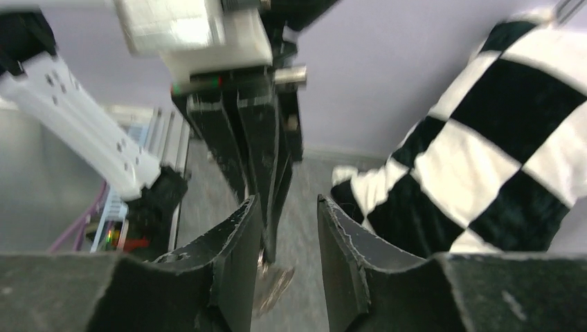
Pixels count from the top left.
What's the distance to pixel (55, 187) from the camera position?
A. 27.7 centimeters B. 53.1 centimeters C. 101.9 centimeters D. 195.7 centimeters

B

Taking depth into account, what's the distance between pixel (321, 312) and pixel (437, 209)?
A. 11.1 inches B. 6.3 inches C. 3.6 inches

A

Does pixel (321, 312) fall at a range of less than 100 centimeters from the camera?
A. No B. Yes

B

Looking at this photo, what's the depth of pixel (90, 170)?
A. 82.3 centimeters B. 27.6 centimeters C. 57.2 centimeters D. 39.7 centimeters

C

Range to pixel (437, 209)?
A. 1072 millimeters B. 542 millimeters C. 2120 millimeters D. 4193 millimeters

B

